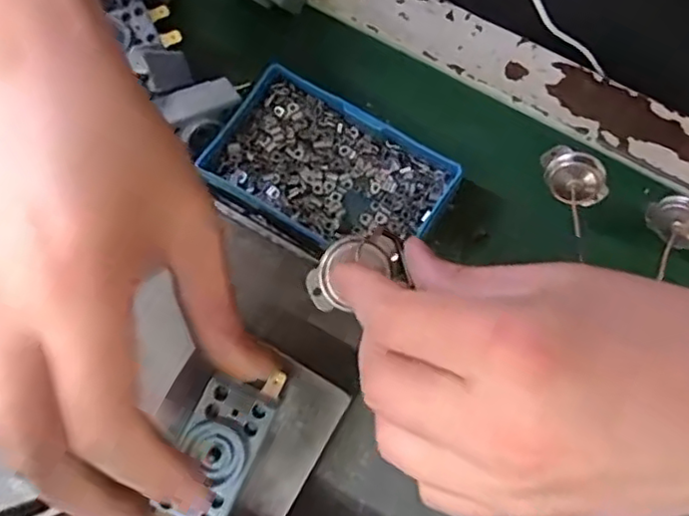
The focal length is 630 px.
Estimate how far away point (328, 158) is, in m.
0.31
